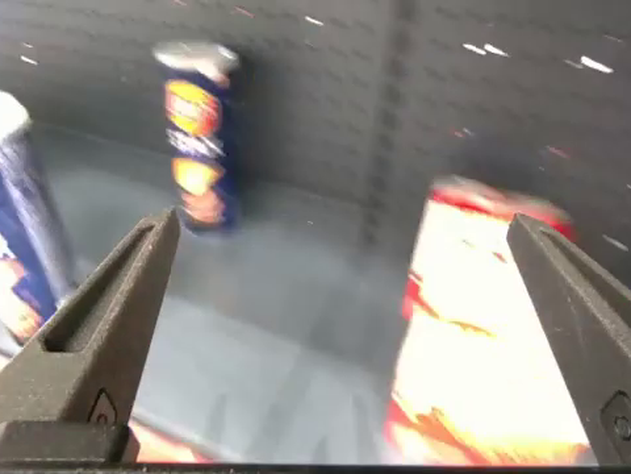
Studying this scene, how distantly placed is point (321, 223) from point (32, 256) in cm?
29.5

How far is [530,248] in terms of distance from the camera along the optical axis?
0.358ft

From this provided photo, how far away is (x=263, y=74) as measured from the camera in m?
0.464

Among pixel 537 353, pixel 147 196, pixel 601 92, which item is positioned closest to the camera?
pixel 537 353

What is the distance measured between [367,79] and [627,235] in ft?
0.910

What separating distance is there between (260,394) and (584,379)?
0.288 meters

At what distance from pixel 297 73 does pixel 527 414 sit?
0.367 m

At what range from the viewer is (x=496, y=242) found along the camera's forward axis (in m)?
0.268

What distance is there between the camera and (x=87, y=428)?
0.060 meters

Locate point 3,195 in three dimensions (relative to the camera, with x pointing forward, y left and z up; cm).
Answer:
(26.6, 19.4, 2.6)

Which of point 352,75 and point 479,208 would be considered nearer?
point 479,208

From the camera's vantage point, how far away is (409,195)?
0.456m

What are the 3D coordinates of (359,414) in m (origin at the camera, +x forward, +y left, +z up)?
(0.330, -0.035, -0.137)

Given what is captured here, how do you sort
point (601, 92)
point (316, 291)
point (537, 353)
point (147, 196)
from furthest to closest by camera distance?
point (147, 196) → point (316, 291) → point (601, 92) → point (537, 353)

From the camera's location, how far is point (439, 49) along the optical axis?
0.379 m

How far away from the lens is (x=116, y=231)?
51.6cm

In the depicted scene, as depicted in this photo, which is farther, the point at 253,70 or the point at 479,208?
the point at 253,70

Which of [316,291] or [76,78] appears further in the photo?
[76,78]

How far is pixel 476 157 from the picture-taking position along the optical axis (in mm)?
408

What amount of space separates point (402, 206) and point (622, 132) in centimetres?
20.3

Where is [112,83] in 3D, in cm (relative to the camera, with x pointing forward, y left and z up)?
(57.0, 27.0, 20.4)

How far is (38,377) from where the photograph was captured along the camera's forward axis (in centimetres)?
6.7

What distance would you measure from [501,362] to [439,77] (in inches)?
10.33
